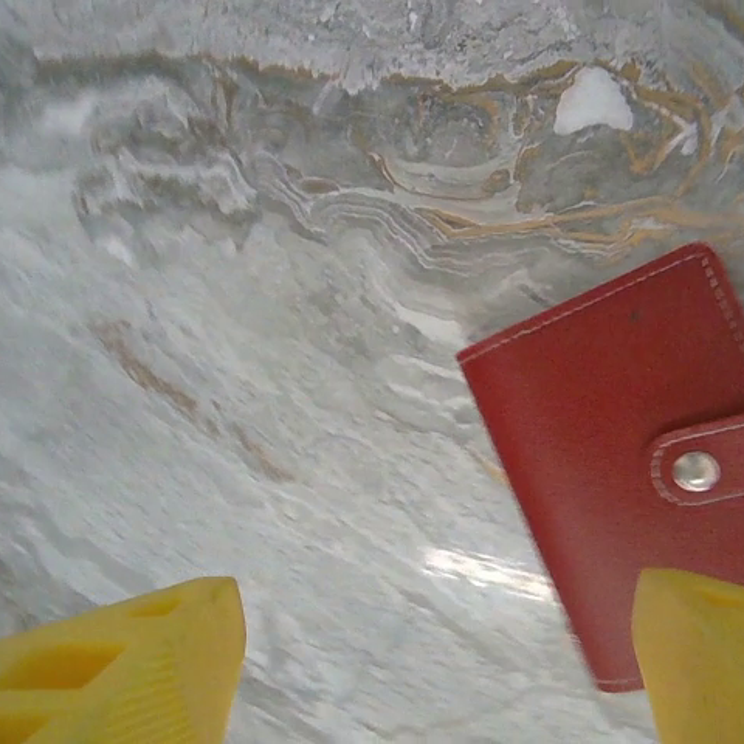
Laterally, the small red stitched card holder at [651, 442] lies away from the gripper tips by 5.6 cm to the right.
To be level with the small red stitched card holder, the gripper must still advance 6.4 cm.
